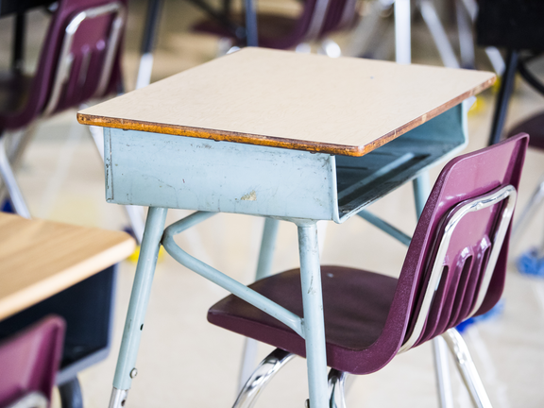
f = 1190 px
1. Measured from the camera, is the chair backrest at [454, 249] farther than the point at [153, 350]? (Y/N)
N
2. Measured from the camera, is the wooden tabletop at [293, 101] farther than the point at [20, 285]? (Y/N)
Y
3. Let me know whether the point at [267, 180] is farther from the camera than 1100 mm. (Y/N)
Y
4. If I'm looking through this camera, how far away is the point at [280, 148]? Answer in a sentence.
Along the camera's viewing axis, the point at [280, 148] is 179.1 cm out.
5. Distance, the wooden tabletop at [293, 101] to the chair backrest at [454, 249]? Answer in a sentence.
Taking depth into account, the wooden tabletop at [293, 101] and the chair backrest at [454, 249] are 36.9 cm apart.
